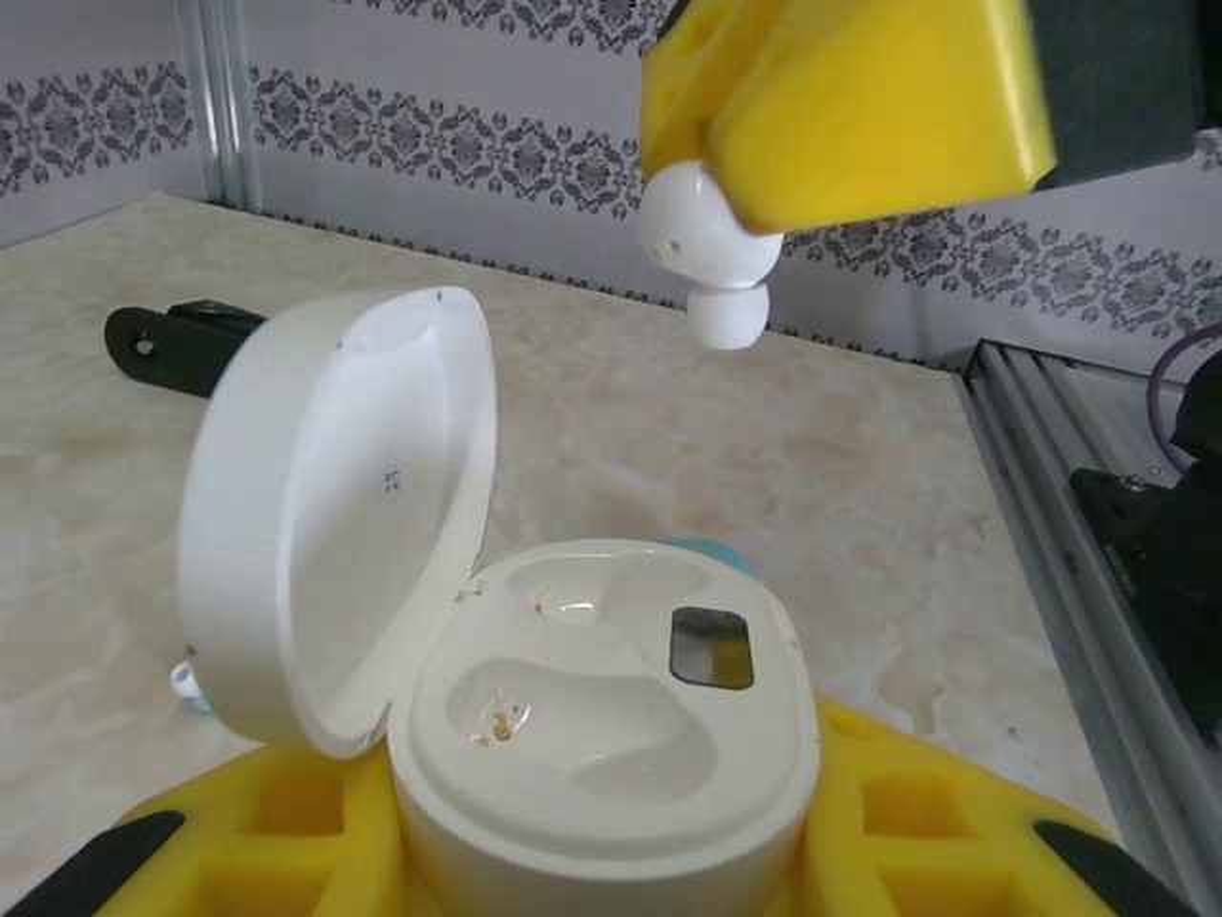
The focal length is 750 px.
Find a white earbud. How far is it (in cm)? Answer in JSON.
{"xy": [694, 234], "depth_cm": 9.7}
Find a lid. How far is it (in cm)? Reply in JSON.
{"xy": [346, 457], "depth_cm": 6.6}
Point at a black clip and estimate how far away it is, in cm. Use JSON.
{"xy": [180, 352], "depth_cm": 41.1}
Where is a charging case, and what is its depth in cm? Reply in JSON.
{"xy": [592, 707], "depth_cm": 7.0}
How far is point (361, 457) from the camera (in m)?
0.069
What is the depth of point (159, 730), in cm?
25.6
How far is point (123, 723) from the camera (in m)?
0.256
